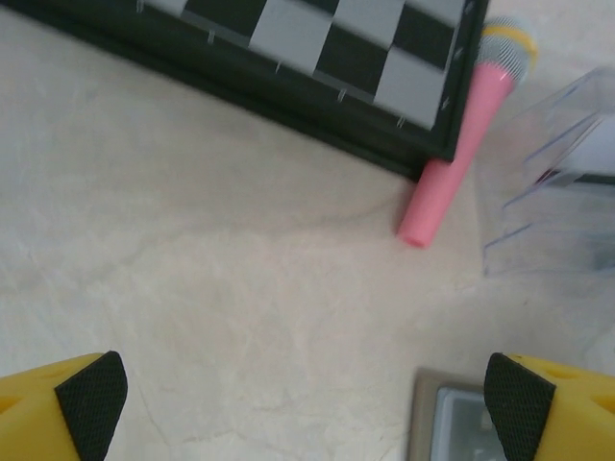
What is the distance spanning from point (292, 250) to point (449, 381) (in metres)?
0.137

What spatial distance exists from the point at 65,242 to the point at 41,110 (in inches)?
3.12

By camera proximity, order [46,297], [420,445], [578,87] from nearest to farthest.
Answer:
[46,297]
[420,445]
[578,87]

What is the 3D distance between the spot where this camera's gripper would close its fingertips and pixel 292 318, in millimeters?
140

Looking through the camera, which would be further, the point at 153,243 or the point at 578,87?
the point at 578,87

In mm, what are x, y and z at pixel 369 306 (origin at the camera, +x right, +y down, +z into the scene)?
(44, 49, 245)

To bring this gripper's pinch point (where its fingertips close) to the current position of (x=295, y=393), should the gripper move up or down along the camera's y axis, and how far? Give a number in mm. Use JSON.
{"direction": "down", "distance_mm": 61}

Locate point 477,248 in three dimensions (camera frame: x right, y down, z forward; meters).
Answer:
(0.127, 0.012, 0.272)

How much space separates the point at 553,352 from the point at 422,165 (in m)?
0.169

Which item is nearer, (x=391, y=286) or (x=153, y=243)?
(x=153, y=243)

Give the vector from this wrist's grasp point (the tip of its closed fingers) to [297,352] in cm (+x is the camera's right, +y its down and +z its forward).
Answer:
(-0.4, 3.8, 13.6)

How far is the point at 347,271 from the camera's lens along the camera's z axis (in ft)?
0.805

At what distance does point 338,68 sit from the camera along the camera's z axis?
223 mm

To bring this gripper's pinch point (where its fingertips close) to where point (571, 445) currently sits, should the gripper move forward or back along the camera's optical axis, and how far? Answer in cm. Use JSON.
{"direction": "back", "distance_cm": 2.8}

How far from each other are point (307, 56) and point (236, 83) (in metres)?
0.045

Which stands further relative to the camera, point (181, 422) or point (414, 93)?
point (414, 93)

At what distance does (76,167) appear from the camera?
216mm

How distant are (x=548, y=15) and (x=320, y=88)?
0.861 feet

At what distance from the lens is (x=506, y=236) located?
280 millimetres

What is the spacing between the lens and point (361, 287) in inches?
9.68

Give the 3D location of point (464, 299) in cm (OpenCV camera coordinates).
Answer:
(11.4, 4.7, 26.3)

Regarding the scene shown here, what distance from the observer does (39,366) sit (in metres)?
0.196

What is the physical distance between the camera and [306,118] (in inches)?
9.50

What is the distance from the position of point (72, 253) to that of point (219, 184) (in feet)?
0.297

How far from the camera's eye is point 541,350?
0.271 metres

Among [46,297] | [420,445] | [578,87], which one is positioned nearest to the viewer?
[46,297]

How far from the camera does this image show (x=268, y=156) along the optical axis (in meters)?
0.246
